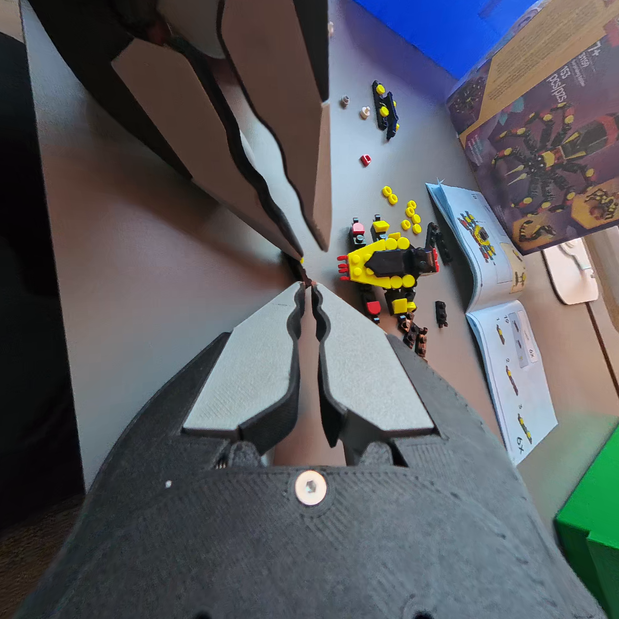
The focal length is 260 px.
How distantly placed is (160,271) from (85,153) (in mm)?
61

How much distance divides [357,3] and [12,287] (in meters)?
0.405

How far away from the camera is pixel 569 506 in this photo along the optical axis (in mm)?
237

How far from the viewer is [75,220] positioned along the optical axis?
110 mm

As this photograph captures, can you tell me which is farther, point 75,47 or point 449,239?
point 449,239

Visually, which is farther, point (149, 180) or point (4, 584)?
point (4, 584)

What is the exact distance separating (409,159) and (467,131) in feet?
0.374

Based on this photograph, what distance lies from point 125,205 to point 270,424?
12.0 centimetres

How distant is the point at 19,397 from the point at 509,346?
406 millimetres

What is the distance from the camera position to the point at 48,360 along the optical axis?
20.4cm

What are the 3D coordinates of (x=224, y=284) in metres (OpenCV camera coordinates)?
(-0.044, -0.013, 0.135)

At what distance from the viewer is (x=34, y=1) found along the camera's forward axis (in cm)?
8.0

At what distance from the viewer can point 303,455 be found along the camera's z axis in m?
0.135

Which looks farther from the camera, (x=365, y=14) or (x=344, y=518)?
(x=365, y=14)

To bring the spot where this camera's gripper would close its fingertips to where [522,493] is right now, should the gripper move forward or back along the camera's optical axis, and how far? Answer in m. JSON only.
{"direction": "back", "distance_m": 0.100}

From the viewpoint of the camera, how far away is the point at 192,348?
12.1 cm

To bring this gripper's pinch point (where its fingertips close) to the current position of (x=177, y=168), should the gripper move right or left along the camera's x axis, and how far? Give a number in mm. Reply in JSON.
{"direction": "left", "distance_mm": 55}

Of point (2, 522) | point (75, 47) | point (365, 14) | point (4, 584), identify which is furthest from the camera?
point (4, 584)

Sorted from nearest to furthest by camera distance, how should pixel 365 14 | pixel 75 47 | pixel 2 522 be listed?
pixel 75 47 < pixel 2 522 < pixel 365 14

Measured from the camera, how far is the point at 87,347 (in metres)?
0.103

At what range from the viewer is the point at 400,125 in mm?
249

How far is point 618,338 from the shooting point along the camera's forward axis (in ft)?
1.413

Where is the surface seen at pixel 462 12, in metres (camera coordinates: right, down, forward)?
(0.156, -0.302, 0.264)

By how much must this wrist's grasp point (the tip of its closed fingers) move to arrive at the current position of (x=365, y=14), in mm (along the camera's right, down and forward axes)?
(56, -280, 107)

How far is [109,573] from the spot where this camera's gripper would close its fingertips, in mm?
129

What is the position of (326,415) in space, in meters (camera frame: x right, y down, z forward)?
(0.005, 0.031, 0.075)

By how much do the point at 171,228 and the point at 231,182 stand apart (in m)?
0.041
